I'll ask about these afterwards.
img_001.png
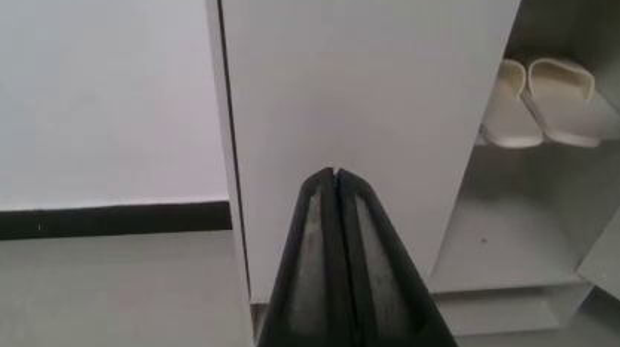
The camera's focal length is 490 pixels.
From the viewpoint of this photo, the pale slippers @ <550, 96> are 0.632 meters away.
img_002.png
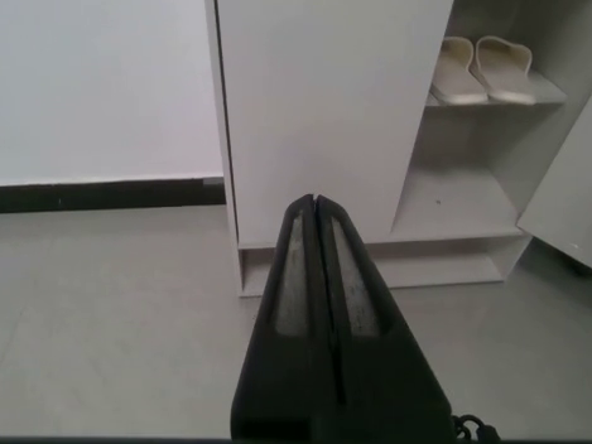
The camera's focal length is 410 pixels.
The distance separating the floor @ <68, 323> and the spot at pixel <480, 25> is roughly 0.871 meters.
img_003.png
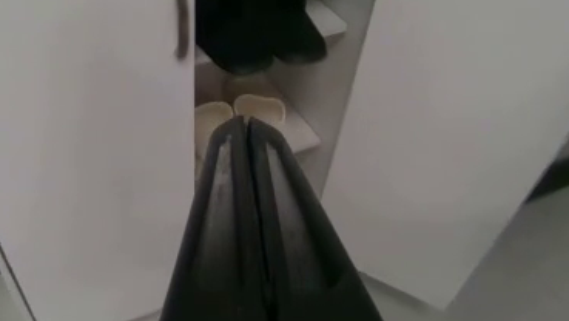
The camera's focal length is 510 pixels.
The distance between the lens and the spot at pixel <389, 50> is 0.620 meters.
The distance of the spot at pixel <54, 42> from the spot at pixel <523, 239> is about 1.105 meters.
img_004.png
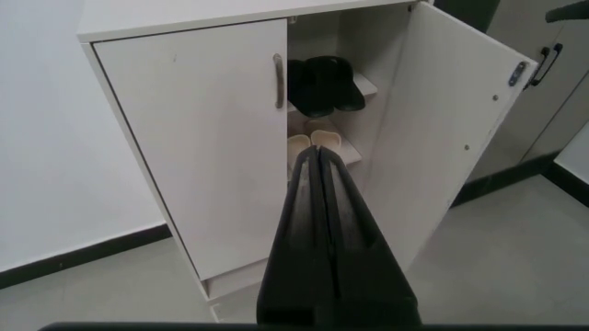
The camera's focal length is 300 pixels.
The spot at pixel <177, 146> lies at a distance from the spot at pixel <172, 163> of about 0.033 meters.
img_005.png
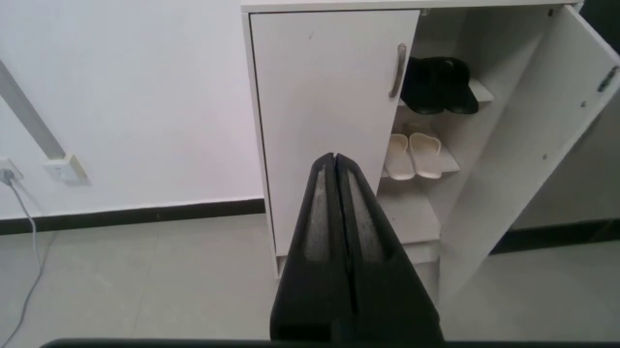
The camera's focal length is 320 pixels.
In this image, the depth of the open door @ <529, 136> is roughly 0.590 meters.
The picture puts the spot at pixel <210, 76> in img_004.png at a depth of 0.415 meters.
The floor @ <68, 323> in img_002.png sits 0.702 meters from the camera.
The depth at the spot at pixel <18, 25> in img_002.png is 0.645 meters.
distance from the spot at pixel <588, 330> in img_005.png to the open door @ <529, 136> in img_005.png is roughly 0.699 meters
